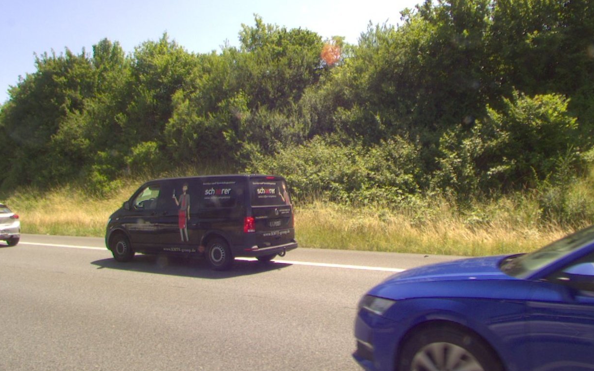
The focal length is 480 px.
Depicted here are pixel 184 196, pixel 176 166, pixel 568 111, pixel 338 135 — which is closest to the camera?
pixel 184 196

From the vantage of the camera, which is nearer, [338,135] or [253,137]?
[338,135]

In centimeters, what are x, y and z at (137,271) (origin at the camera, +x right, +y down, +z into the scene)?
(-328, 171, 977)

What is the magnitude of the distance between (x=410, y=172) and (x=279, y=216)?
9933 millimetres

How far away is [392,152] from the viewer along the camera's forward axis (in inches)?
776

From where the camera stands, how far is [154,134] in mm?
31345

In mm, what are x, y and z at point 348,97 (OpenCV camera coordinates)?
(2737, -4499, 25612)

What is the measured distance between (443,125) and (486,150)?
14.4 feet

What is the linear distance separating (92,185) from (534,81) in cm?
2592

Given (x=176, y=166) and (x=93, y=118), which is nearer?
(x=176, y=166)

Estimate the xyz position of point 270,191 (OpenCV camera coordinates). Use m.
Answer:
(-0.56, 0.12, 10.05)

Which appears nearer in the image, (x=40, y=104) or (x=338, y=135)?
(x=338, y=135)

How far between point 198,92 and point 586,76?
21.1m

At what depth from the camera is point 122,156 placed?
3044 cm

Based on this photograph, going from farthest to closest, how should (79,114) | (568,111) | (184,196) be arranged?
(79,114), (568,111), (184,196)

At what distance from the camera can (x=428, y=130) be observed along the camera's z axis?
871 inches

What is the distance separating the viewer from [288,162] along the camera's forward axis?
22.1 metres

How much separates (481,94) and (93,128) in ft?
85.5

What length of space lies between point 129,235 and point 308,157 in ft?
39.0

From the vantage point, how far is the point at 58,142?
33906mm

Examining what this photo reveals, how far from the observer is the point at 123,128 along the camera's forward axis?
116 ft

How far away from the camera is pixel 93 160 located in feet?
108

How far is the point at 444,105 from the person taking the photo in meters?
22.6
